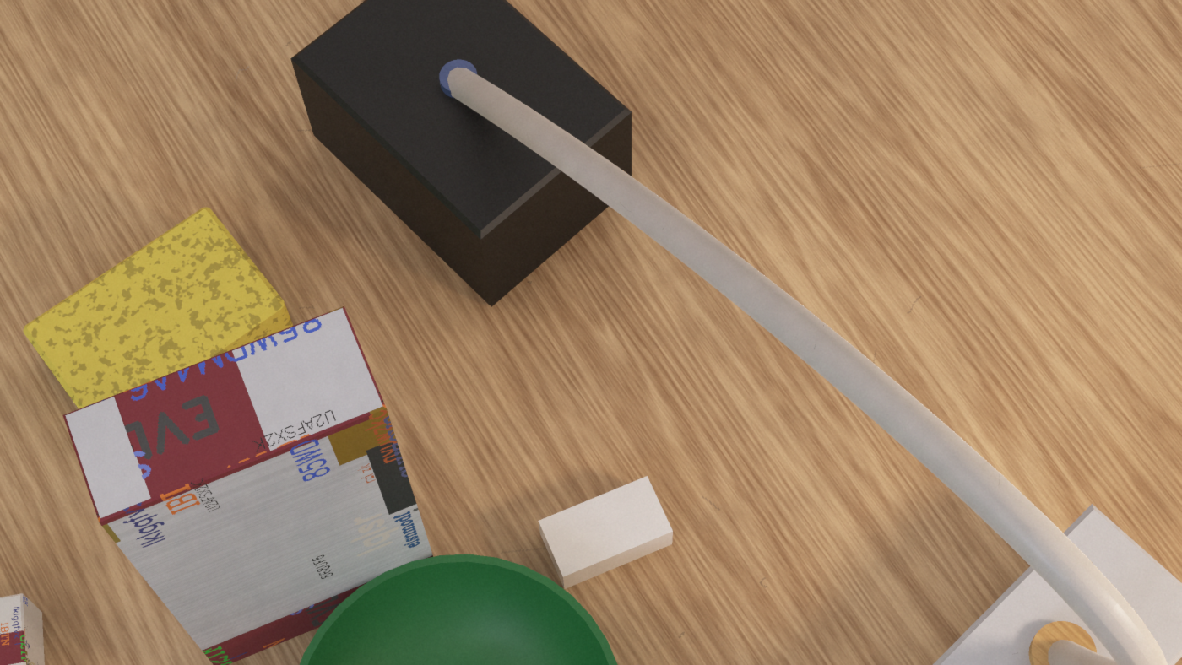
The camera is separated from the box located at (254, 485) by 0.598 m.
The camera is separated from the block located at (605, 532) by 0.740 m.
The camera is separated from the sponge located at (158, 312) by 0.766 m.
The camera is separated from the spot at pixel (147, 15) by 0.860 m.
The camera is separated from the spot at pixel (394, 339) by 0.793 m.
The camera is separated from the spot at pixel (644, 559) by 0.753 m.
